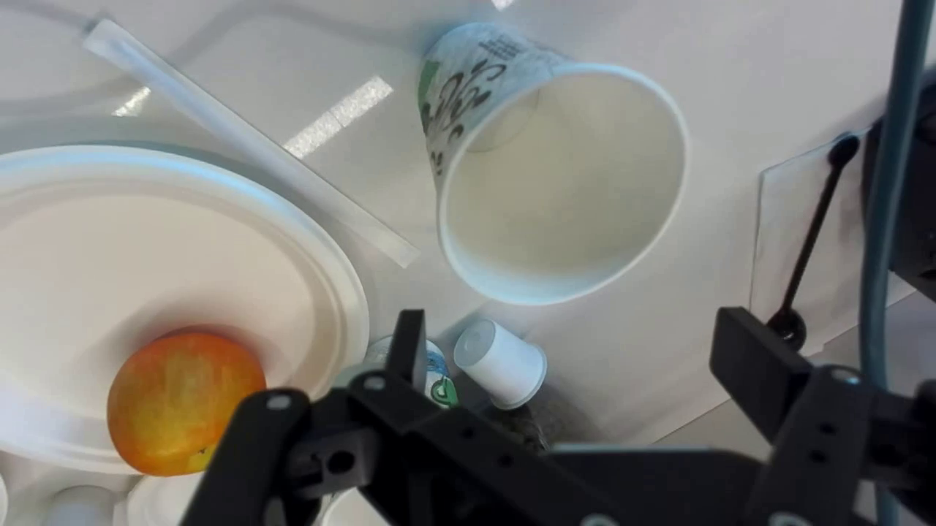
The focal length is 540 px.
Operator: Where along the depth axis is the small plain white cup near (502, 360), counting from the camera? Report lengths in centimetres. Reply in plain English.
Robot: The small plain white cup near (502, 360) is at a depth of 34.7 cm.
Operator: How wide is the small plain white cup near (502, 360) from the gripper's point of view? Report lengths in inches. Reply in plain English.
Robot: The small plain white cup near (502, 360) measures 1.6 in across.
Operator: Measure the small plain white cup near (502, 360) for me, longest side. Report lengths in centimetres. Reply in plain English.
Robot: The length of the small plain white cup near (502, 360) is about 6.2 cm.
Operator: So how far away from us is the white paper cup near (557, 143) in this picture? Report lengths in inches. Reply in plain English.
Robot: From the lens, the white paper cup near (557, 143) is about 10.4 in away.
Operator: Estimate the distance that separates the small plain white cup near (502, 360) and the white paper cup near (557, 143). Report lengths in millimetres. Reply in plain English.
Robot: The estimated distance from the white paper cup near (557, 143) to the small plain white cup near (502, 360) is 149 mm.
